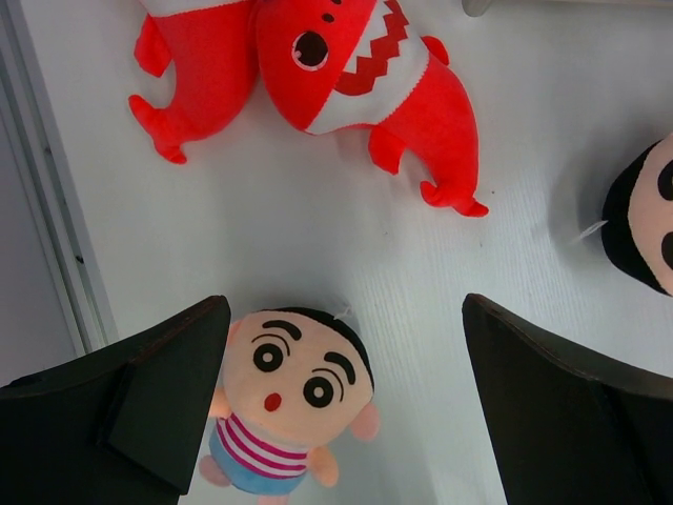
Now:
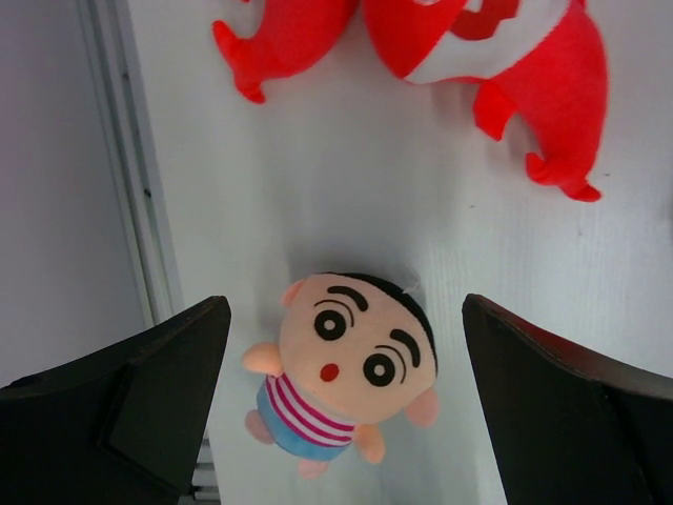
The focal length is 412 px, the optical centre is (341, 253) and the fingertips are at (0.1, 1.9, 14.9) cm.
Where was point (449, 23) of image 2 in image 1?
[334, 83]
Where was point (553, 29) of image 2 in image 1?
[419, 81]
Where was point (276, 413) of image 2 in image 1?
[228, 454]
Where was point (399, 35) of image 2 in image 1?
[293, 96]
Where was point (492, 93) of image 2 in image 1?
[383, 135]
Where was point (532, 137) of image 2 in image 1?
[424, 168]
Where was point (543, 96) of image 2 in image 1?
[424, 134]
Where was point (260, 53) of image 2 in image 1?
[176, 119]
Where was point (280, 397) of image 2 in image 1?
[231, 437]
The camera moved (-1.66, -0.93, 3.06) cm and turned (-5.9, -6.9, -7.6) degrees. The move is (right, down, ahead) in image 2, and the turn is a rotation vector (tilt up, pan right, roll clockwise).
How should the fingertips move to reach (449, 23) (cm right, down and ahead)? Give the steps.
Match in image 1: (334, 83)
Lens distortion: small
With the camera's turn undone = (334, 83) rotated by (5.9, 6.9, 7.6) degrees = (411, 33)
Disparity in x = 411 - 449 = -38 px
Pixels from centre = 411 - 341 = 70 px
Depth = (focal length × move right - pixels from centre × move ahead) / disparity = (412 × (-1.66) - 70 × 3.06) / (-38) = (-683.92 - 214.2) / (-38) = -898.12 / (-38) = 23.6 cm
Right of the camera ≈ 6.3 cm
Down from the camera ≈ -13.3 cm
From the fingertips = (right, down, depth) - fingertips = (6.3, -13.3, 23.6) - (0.1, 1.9, 14.9) = (6.2, -15.2, 8.7) cm
Would the fingertips close on that exact spot? no
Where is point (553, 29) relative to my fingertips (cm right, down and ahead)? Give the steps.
Match in image 1: (419, 81)
Lens distortion: small
With the camera's turn undone = (419, 81) rotated by (5.9, 6.9, 7.6) degrees = (504, 38)
Disparity in x = 504 - 553 = -49 px
Pixels from centre = 504 - 341 = 163 px
Depth = (focal length × move right - pixels from centre × move ahead) / disparity = (412 × (-1.66) - 163 × 3.06) / (-49) = (-683.92 - 498.78) / (-49) = -1182.7 / (-49) = 24.1 cm
Right of the camera ≈ 12.6 cm
Down from the camera ≈ -13.2 cm
From the fingertips = (right, down, depth) - fingertips = (12.6, -13.2, 24.1) - (0.1, 1.9, 14.9) = (12.5, -15.1, 9.2) cm
Would the fingertips close on that exact spot? no
